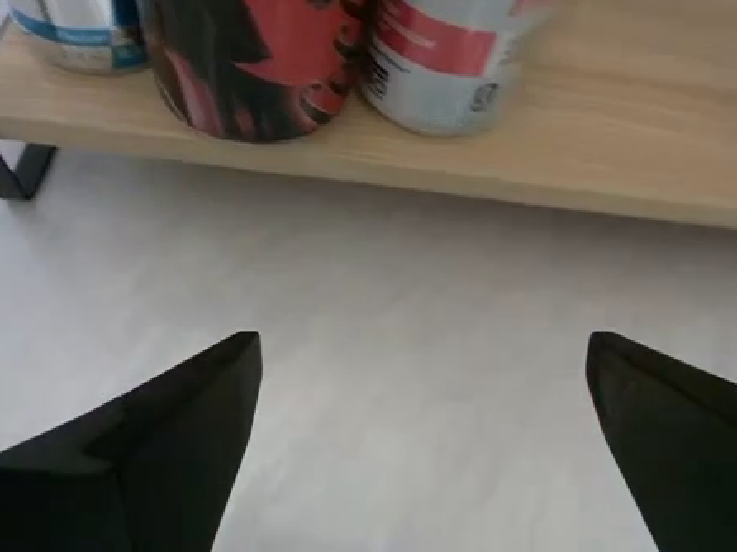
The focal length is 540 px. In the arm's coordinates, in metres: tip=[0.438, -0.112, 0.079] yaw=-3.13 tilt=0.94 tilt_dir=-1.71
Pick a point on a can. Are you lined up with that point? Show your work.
Can: at (252, 17)
Where the gripper would land if lowered vertically: (352, 450)
Error right in the image ≈ -0.044 m
Error up in the image ≈ 0.076 m
Image right, in the arm's axes = (cos(yaw), sin(yaw)) = (cos(-3.13), sin(-3.13)) = (-1.000, -0.012)
Image up, in the arm's axes = (-sin(yaw), cos(yaw)) = (0.012, -1.000)
Move = error right × image right + error up × image up = -0.044 × (-1.000, -0.012) + 0.076 × (0.012, -1.000) = (0.045, -0.075) m
Target = tip + move = (0.438, -0.112) + (0.045, -0.075) = (0.483, -0.187) m
Distance to move = √(0.045² + (-0.075)²) = 0.087 m
Lined up (within 0.02 m)? 0.087 ≥ 0.02, so no
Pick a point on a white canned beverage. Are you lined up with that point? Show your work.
White canned beverage: at (463, 5)
Where the gripper would land if lowered vertically: (352, 450)
Error right in the image ≈ 0.010 m
Error up in the image ≈ 0.094 m
Image right, in the arm's axes = (cos(yaw), sin(yaw)) = (cos(-3.13), sin(-3.13)) = (-1.000, -0.012)
Image up, in the arm's axes = (-sin(yaw), cos(yaw)) = (0.012, -1.000)
Move = error right × image right + error up × image up = 0.010 × (-1.000, -0.012) + 0.094 × (0.012, -1.000) = (-0.009, -0.094) m
Target = tip + move = (0.438, -0.112) + (-0.009, -0.094) = (0.429, -0.206) m
Distance to move = √((-0.009)² + (-0.094)²) = 0.094 m
Lined up (within 0.02 m)? 0.094 ≥ 0.02, so no
